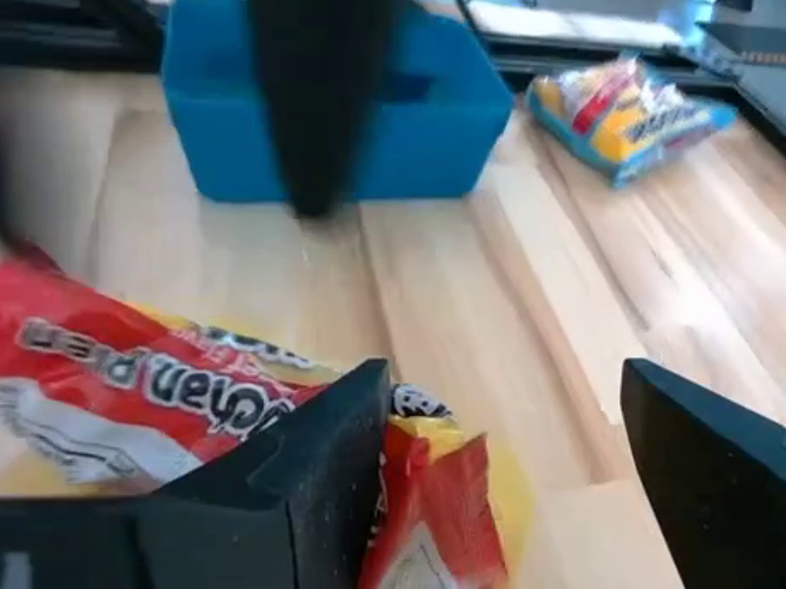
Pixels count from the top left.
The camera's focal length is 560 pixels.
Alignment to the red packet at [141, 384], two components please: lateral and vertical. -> left by 7.8 cm and down by 0.5 cm
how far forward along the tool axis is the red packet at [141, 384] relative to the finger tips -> ~0.6 cm
